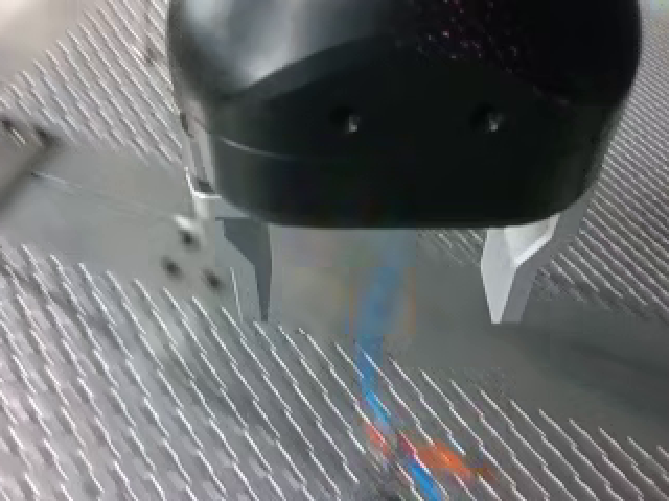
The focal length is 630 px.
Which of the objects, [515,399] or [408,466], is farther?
[515,399]

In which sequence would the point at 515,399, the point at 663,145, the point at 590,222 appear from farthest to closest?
1. the point at 663,145
2. the point at 590,222
3. the point at 515,399

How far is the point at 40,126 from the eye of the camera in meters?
0.520

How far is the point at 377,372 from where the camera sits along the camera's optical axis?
418 millimetres

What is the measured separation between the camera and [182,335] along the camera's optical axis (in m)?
0.409

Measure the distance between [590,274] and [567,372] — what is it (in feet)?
0.370

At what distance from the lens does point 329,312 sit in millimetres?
446

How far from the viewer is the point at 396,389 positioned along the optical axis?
1.347 ft

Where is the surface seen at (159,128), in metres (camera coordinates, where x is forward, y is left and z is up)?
(0.551, 0.151, 0.105)

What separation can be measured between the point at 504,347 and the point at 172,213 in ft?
0.869

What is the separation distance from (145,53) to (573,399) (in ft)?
1.620

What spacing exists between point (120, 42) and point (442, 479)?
1.655 ft

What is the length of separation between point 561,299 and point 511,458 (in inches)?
6.17

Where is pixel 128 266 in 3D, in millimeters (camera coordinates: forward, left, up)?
(441, 143, -11)

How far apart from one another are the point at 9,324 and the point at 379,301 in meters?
0.244

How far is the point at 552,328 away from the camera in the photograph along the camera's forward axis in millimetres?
475

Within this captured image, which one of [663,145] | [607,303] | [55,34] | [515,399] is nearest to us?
[515,399]

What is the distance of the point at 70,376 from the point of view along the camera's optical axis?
1.225ft

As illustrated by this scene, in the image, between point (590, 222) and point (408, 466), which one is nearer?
point (408, 466)

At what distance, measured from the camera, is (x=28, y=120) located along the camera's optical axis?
1.721 feet

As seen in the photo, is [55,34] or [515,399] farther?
[55,34]

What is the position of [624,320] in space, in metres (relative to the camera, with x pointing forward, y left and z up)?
(0.496, -0.225, -0.054)

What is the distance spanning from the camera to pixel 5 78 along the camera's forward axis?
0.556m
